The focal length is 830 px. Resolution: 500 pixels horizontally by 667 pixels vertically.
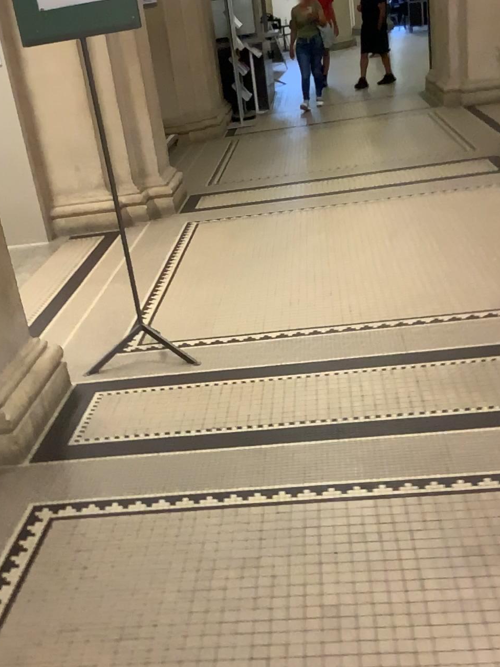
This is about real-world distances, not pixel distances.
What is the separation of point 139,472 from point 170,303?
1.74 m

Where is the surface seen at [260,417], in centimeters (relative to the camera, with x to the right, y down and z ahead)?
(4, 32, 316)

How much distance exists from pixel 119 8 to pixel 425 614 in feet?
8.52

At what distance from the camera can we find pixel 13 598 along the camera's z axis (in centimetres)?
233

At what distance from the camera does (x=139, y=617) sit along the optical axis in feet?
7.14

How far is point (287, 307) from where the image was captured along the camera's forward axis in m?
4.25

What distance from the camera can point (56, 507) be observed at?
2.76m

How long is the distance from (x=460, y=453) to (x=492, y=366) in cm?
74

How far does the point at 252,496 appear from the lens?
268 cm

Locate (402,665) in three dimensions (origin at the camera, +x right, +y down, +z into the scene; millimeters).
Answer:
(349, 760, 1885)

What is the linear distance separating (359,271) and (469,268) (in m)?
0.58

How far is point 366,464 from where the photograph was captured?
271 cm

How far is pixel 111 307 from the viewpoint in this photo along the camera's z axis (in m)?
4.68

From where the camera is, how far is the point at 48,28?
3.45 m

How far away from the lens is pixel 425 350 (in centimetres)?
353

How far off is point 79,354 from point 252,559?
6.48 feet

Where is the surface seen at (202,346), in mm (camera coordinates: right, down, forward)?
(-228, 64, 3929)
